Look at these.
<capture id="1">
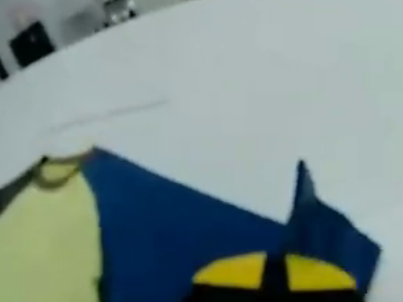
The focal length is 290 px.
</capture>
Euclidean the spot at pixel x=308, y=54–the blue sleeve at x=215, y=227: 295 mm
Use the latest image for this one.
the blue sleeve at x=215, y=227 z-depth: 242 mm
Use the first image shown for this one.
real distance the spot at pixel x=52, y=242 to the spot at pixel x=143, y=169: 145 mm
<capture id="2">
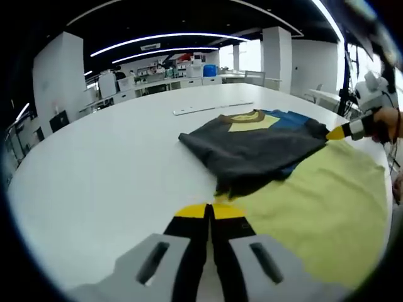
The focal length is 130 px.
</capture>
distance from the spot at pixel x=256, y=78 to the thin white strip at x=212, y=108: 2498 mm
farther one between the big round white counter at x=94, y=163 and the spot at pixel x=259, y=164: The big round white counter at x=94, y=163
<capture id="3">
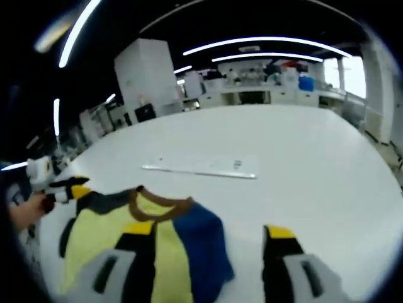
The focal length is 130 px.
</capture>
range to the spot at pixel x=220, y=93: 1858 mm
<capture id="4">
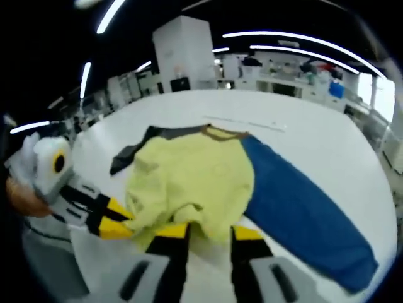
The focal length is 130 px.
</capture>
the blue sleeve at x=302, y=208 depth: 152 mm
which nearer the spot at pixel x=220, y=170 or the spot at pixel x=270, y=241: The spot at pixel x=270, y=241
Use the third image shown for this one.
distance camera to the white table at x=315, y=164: 199 mm
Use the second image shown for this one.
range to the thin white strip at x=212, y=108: 414 mm
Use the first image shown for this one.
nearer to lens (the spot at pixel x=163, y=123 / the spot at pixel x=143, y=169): The spot at pixel x=143, y=169
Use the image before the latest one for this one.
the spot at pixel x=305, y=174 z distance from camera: 188 mm
